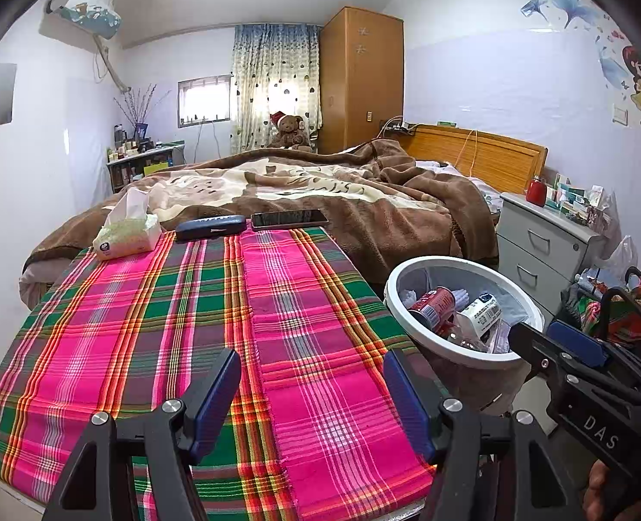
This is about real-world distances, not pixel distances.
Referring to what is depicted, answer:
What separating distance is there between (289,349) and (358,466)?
133mm

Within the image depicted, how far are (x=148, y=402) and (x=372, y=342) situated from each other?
0.225 metres

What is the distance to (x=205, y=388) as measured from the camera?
0.078m

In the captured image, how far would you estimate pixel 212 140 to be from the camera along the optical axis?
7.787 feet

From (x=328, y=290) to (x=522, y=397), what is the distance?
0.879 m

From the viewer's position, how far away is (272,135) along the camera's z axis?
97.88 inches

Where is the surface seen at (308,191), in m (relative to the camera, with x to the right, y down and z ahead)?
(-0.045, -0.269, 1.005)

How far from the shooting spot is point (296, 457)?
148 mm

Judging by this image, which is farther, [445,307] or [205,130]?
[205,130]

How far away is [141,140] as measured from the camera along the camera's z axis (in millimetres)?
1980

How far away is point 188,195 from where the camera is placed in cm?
99.5

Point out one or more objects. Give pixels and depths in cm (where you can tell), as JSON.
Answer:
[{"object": "red can", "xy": [432, 306], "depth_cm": 32.0}, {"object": "dark glasses case", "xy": [211, 227]}, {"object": "brown blanket", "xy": [318, 187]}, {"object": "phone", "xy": [290, 219], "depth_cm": 55.0}, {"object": "plaid cloth", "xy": [145, 326], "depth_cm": 26.2}, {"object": "tissue pack", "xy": [128, 235], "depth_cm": 40.7}]

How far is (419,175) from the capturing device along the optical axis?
1073 millimetres

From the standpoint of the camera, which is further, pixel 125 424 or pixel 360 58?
pixel 360 58

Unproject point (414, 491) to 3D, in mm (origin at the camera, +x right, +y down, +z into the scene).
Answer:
(66, 154, 121)

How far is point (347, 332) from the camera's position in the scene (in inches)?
10.69

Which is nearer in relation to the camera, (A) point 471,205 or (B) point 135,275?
(B) point 135,275

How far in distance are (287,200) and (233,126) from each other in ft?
6.868
